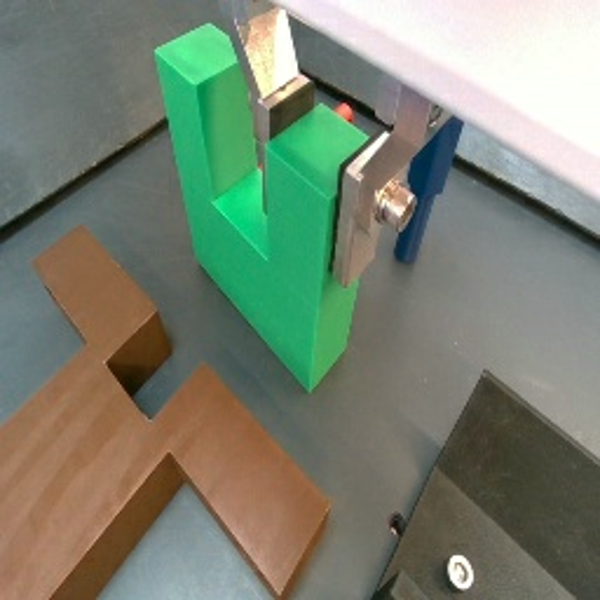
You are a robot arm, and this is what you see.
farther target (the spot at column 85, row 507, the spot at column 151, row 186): The spot at column 151, row 186.
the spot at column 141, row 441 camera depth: 14.9 centimetres.
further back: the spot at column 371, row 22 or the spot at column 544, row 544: The spot at column 544, row 544.
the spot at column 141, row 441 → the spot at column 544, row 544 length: 16.8 centimetres.
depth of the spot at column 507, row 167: 27.7 centimetres.
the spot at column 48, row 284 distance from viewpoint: 18.7 centimetres.
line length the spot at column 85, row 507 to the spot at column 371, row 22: 15.2 centimetres.
